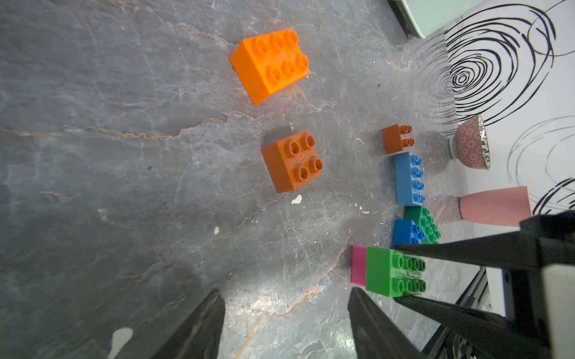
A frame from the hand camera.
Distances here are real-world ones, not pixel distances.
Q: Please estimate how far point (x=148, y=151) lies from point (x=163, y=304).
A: Roughly 68 mm.
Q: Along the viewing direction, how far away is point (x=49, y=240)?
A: Roughly 74 mm.
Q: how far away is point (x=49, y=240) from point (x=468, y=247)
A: Roughly 219 mm.
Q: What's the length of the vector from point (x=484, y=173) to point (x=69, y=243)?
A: Roughly 805 mm.
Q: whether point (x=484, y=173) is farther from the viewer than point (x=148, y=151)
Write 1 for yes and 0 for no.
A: 1
